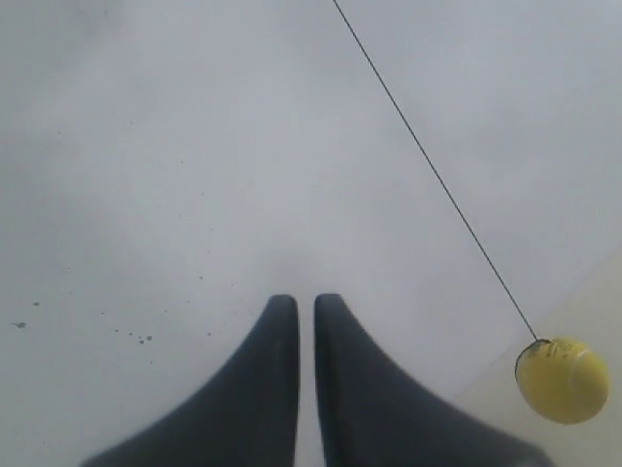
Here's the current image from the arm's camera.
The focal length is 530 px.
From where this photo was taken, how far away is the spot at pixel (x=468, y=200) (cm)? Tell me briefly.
In this image, the depth of the spot at pixel (x=468, y=200) is roughly 73.3 cm.
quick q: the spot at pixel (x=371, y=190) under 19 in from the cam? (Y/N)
N.
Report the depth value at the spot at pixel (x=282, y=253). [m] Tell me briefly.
The spot at pixel (x=282, y=253) lies at roughly 0.653 m from the camera.
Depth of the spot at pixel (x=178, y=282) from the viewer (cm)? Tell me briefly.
The estimated depth of the spot at pixel (x=178, y=282) from the camera is 61.4 cm.
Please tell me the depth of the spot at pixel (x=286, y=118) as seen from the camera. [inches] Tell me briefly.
Relative to the camera, the spot at pixel (x=286, y=118) sits at a depth of 25.3 in.
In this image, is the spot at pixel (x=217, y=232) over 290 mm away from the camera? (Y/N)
Y.
